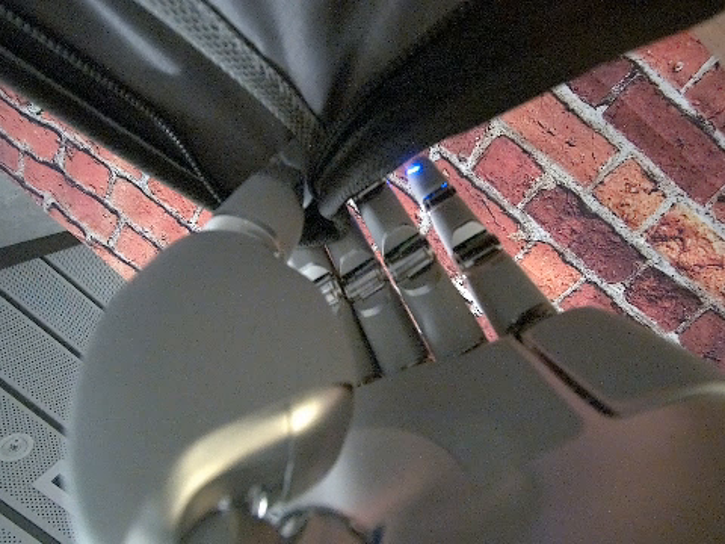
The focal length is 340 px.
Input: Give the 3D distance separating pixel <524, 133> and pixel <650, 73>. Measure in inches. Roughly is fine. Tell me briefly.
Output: Straight-line distance, pixel <524, 133> to pixel <650, 73>: 6 in.
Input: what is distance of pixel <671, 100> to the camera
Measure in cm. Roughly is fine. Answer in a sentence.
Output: The range from the camera to pixel <671, 100> is 42 cm.
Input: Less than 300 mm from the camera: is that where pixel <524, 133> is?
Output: nope
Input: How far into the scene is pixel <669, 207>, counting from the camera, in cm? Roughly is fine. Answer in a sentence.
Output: In this image, the depth of pixel <669, 207> is roughly 46 cm.
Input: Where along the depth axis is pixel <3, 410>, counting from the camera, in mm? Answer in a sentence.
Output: From the lens, pixel <3, 410> is about 978 mm away.
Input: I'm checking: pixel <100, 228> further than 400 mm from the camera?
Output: yep
